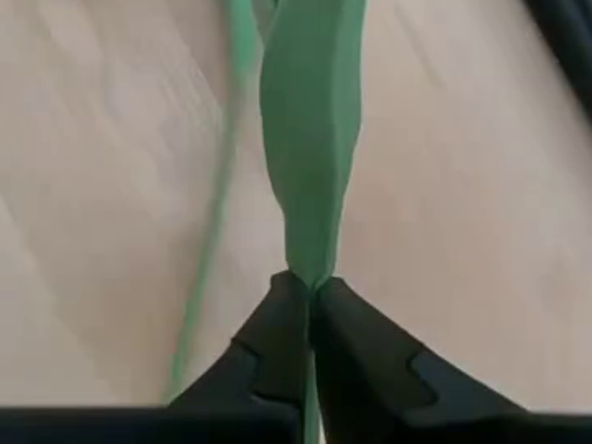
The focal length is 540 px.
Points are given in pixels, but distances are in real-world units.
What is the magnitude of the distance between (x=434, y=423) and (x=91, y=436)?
0.035 meters

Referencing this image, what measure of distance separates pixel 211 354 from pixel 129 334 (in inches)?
1.33

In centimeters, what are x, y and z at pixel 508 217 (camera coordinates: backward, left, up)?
(-25.6, -9.9, 0.3)

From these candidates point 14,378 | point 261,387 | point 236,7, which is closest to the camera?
point 261,387

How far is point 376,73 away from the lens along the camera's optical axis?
0.242 metres

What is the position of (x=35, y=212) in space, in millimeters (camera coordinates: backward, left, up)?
(-200, 101, 4)

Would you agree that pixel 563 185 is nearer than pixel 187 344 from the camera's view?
No

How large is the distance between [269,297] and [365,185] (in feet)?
0.500

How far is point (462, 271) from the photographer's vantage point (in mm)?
247

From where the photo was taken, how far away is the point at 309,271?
0.105m

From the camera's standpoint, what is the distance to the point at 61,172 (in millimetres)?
204

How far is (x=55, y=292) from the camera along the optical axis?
20.1 cm

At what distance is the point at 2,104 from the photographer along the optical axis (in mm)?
199

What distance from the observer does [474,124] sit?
0.832ft

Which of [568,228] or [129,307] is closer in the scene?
[129,307]

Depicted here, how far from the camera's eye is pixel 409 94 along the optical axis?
9.69 inches

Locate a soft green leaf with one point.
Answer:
[315, 88]

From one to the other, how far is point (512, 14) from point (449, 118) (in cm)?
6.5
